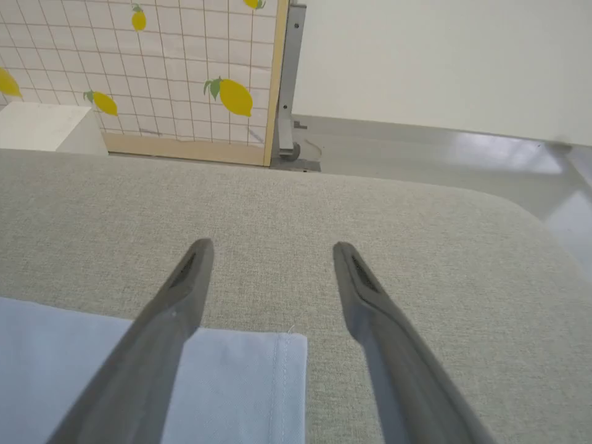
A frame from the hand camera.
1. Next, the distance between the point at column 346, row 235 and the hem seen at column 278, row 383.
about 5.4 in
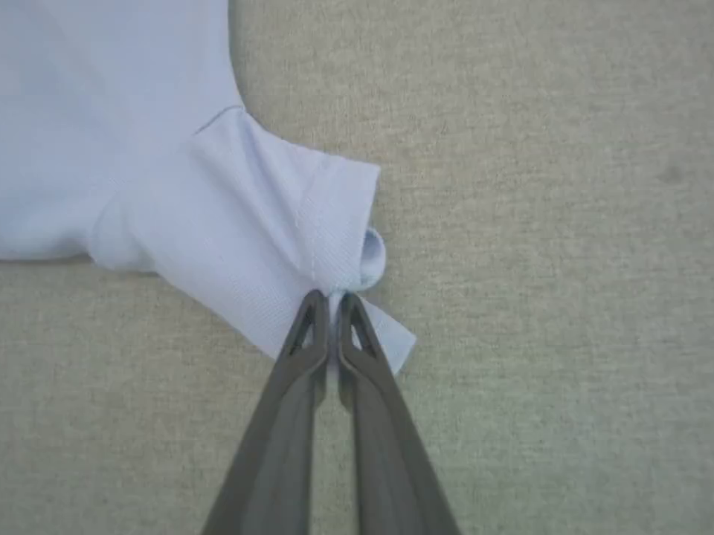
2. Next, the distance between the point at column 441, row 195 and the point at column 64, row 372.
about 6.8 in
